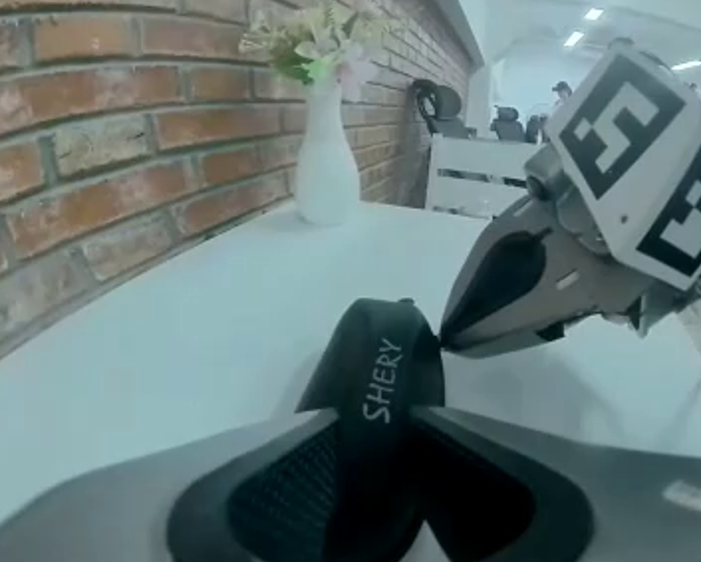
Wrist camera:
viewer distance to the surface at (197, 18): 29.0 centimeters
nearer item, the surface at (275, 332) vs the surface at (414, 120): the surface at (275, 332)
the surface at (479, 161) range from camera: 84.3 centimeters
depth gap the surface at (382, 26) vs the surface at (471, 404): 10.4 centimeters
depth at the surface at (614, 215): 8.8 centimeters
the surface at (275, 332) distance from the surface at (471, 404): 16.4 centimeters
